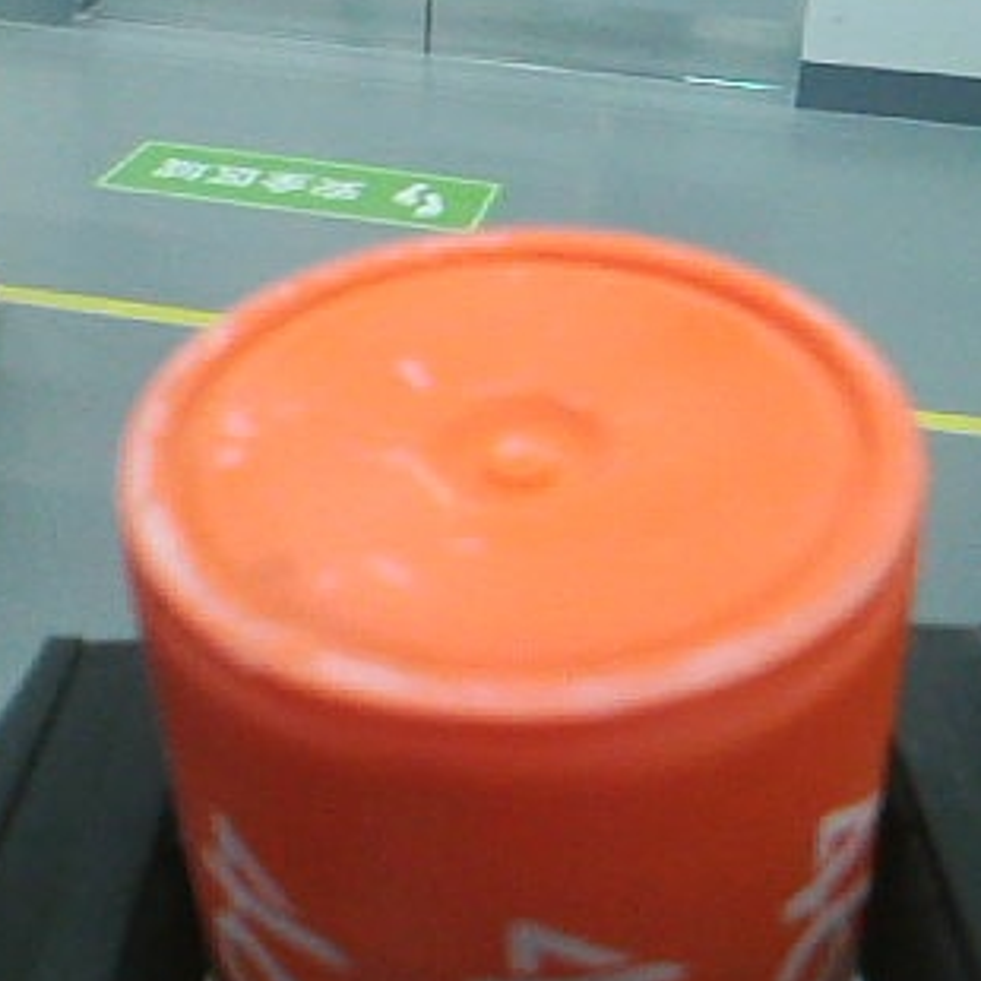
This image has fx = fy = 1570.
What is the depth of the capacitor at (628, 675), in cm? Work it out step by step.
Physical size ≈ 3.9 cm
Endpoints: (153, 675), (903, 675)
Size in the image = 903 - 153 = 750 px
Distance from the camera = focal length · physical size / size in the image = 1570 · 3.9 / 750 = 8.2 cm
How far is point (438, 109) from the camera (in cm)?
350.5
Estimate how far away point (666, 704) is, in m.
0.072
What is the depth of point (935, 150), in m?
3.418
